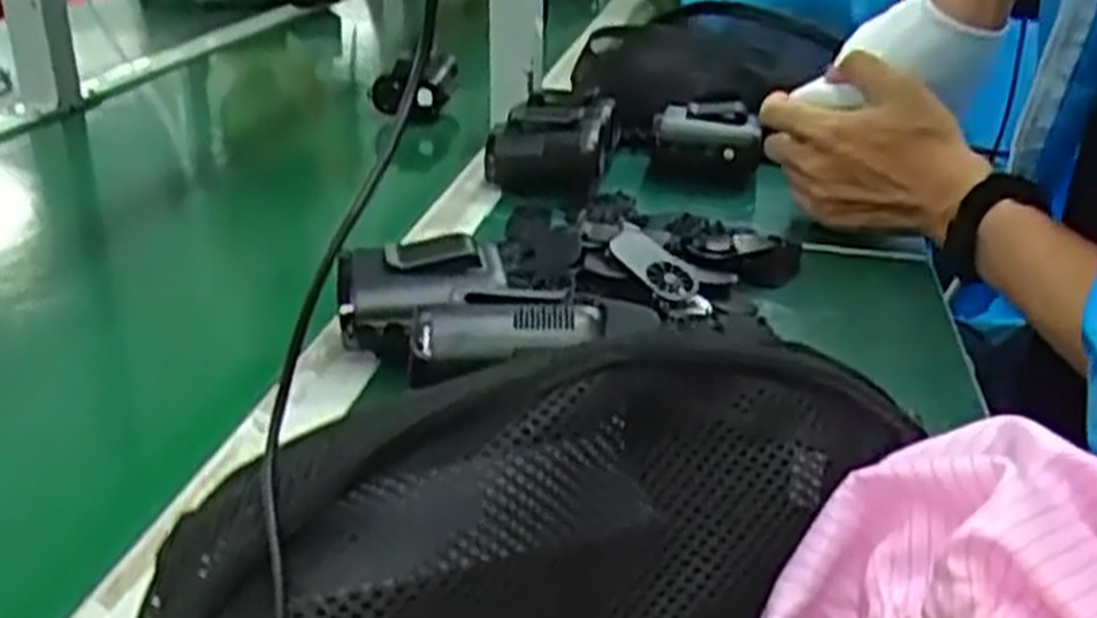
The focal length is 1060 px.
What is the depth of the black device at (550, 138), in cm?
78.4
